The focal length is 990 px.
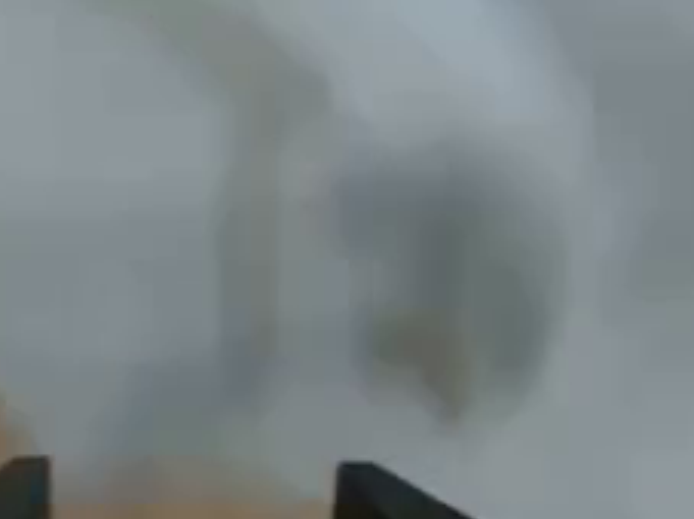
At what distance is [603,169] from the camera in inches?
8.16

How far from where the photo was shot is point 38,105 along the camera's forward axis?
0.192 metres

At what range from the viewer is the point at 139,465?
7.47 inches

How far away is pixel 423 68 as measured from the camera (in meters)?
0.204

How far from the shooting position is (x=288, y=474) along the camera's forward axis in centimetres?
19.4

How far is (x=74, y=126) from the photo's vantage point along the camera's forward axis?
193mm

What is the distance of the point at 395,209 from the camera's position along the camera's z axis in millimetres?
201

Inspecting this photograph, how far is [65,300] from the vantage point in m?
0.190

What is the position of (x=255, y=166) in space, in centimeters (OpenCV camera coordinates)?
(-1.9, -1.8, 19.7)

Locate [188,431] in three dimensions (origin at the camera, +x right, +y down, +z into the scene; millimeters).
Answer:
(-31, 34, 192)

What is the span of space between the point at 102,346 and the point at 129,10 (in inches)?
2.64

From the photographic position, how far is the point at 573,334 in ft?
0.670

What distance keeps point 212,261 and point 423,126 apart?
48 millimetres

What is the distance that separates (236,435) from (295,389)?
14mm

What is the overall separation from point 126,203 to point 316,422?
0.057m

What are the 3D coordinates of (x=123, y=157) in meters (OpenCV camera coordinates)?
(-0.044, -0.020, 0.194)

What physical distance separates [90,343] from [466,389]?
0.073m

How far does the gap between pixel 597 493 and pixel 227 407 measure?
72 millimetres
